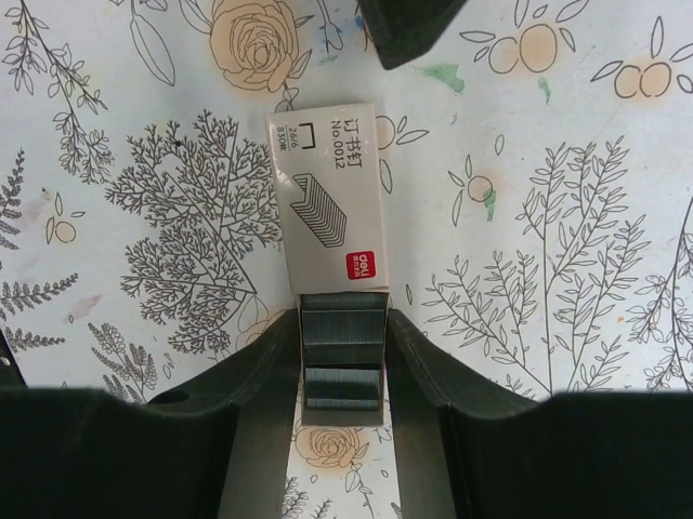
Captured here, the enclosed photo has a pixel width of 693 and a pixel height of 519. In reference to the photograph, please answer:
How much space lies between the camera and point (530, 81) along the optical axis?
0.412ft

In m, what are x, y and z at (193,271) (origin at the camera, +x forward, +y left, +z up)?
(0.148, 0.054, -0.003)

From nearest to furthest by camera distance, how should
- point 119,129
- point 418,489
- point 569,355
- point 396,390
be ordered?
1. point 418,489
2. point 396,390
3. point 119,129
4. point 569,355

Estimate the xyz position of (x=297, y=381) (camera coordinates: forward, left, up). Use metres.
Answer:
(0.130, 0.015, -0.036)

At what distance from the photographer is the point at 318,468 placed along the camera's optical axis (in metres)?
0.176

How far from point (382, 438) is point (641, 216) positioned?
4.85 inches

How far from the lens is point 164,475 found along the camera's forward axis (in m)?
0.046

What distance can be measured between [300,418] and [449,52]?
0.456ft

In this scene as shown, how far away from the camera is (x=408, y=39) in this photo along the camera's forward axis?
3.79 inches

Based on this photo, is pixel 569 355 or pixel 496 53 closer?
pixel 496 53

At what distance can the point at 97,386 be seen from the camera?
0.165m

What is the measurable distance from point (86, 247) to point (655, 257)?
19.5 cm

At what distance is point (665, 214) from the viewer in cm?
13.8

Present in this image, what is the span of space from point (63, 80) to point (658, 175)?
0.188 m

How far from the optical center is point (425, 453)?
73mm

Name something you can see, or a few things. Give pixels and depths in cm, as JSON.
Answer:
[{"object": "box", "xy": [325, 184], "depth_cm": 12.2}]

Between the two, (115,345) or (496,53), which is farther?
(115,345)

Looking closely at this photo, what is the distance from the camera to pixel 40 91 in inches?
5.09
